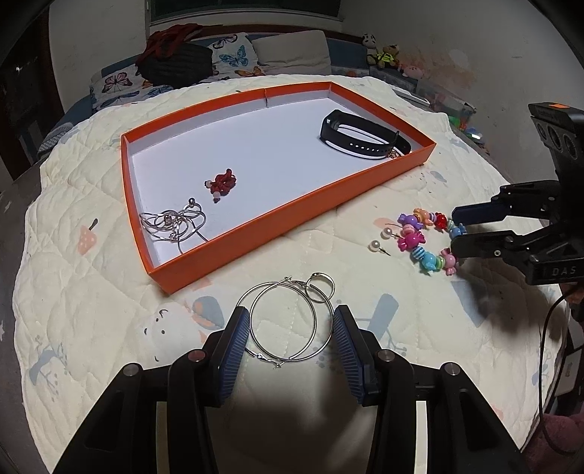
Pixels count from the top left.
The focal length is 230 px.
Which of point (155,257) and point (177,98) is the camera farther from? Reply in plain English.
Answer:
Probably point (177,98).
distance from camera to point (172,82)? Reply in plain English.
Answer:
Close to 107.3 cm.
Order point (256,163) and point (379,307) by distance to the camera: which is closest? Reply in plain English.
Answer:
Point (379,307), it seems.
the camera and point (317,358) more than 5 cm apart?
Answer:
Yes
From where this photo was taken, how far away is point (181,124)? Reply in plain English.
Answer:
About 21.9 cm.
how far between point (181,124) and point (177,98)
Reply in plain English.
Answer:
13.8 cm
